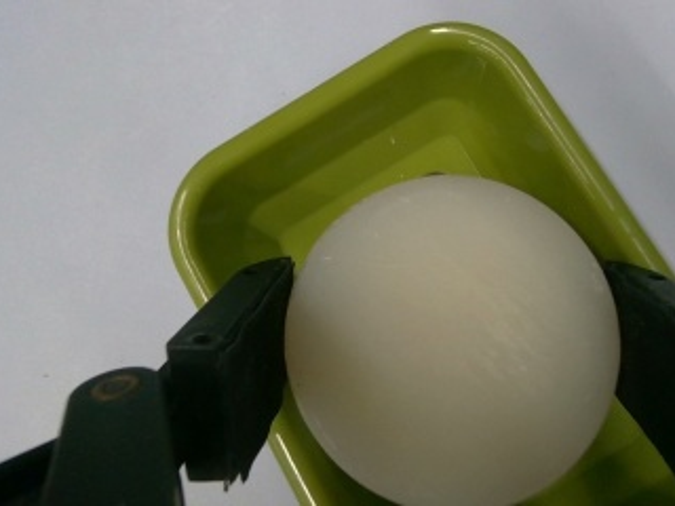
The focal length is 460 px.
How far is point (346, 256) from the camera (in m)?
0.078
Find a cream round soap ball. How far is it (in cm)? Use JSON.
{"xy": [452, 321], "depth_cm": 7.5}
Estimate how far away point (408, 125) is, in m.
0.127
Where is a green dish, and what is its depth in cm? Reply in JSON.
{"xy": [441, 106], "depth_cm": 12.3}
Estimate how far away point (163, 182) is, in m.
0.144
